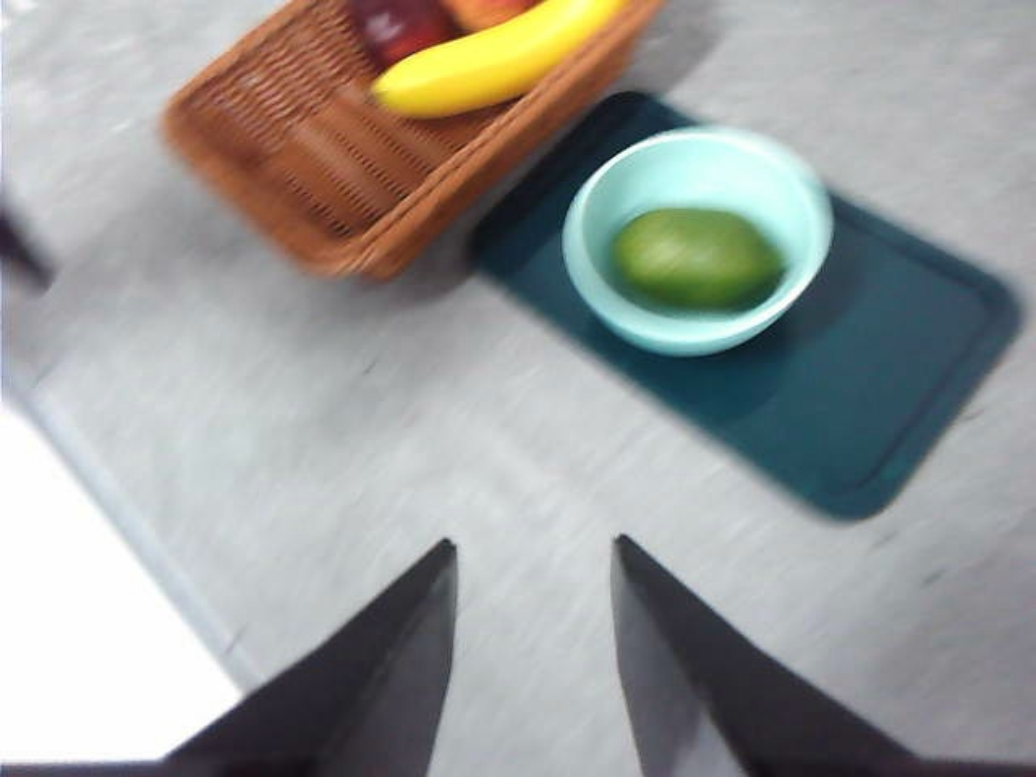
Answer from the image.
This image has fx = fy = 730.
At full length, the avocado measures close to 3.3 inches.
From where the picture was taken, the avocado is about 13.8 inches away.
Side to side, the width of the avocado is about 1.9 inches.
